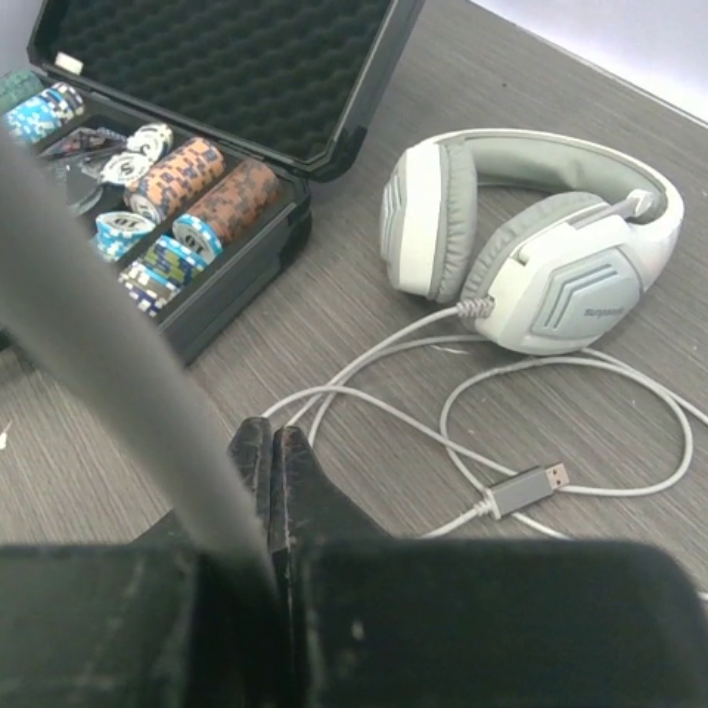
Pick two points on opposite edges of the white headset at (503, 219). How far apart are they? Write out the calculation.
Real size ≈ 16.4 cm
Endpoints: (395, 166), (645, 290)
Size in the image = √((645 − 395)² + (290 − 166)²) = 279 px
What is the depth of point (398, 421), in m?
0.389
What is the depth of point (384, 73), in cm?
45.5
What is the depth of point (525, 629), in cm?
3.2
